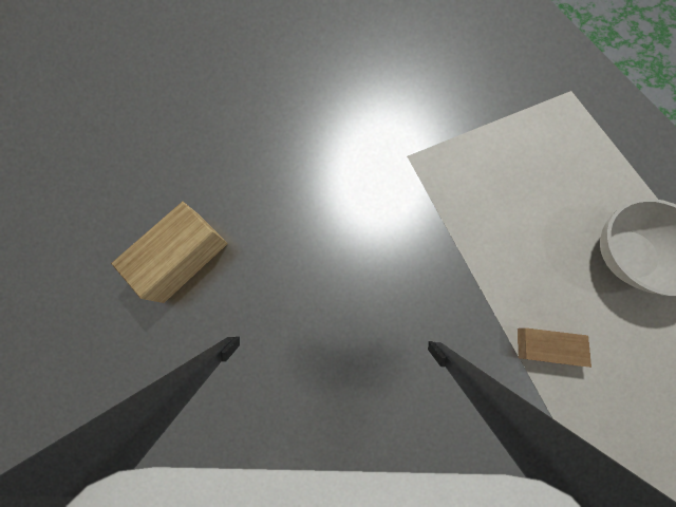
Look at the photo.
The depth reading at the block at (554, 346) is 10.1 inches.
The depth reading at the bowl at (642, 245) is 11.3 inches.
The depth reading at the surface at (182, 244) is 10.8 inches.
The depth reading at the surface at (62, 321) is 11.6 inches.
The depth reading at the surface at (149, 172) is 13.3 inches.
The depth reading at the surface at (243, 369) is 10.9 inches.
